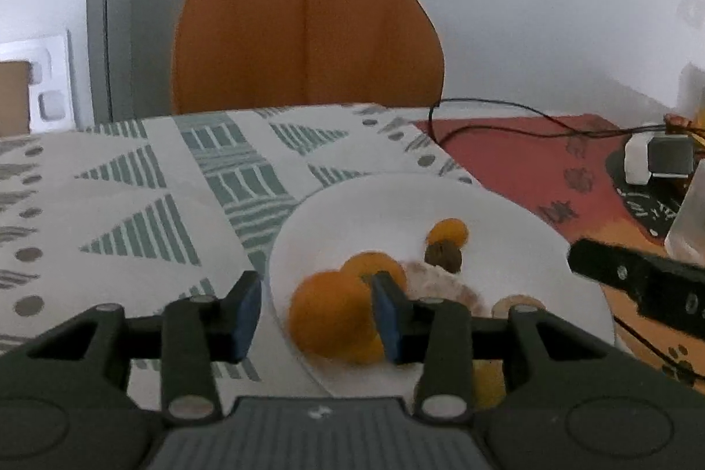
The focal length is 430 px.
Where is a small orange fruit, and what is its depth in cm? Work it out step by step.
Position in the image: (450, 230)
Opposite edges: (429, 231), (469, 233)
Size in the image = √((469 - 429)² + (233 - 231)²) = 40 px
Real size ≈ 2.7 cm
Distance from the camera = focal length · real size / size in the image = 430 · 2.7 / 40 = 29.0 cm
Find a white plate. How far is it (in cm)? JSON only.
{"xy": [514, 253], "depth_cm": 27.3}
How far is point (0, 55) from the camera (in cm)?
117.5
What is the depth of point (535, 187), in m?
0.413
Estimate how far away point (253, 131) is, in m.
0.405
